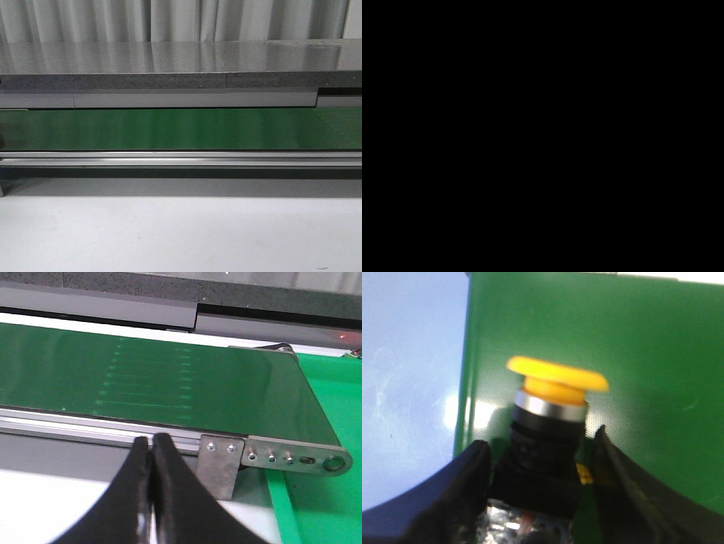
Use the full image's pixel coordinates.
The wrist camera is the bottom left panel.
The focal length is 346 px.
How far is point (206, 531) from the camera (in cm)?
6.4
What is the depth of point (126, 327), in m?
0.592
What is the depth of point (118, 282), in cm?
54.7
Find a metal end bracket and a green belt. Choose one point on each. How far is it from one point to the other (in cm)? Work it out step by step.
Metal end bracket: pixel (278, 454), depth ≈ 26.9 cm
Green belt: pixel (104, 376), depth ≈ 32.9 cm
Gap across the image ≈ 15.5 cm
Depth gap = 32.9 - 26.9 = 6.0 cm
Straight-line distance = sqrt(gap across the image^2 + depth gap^2) = sqrt(15.5^2 + 6.0^2) = 16.6 cm
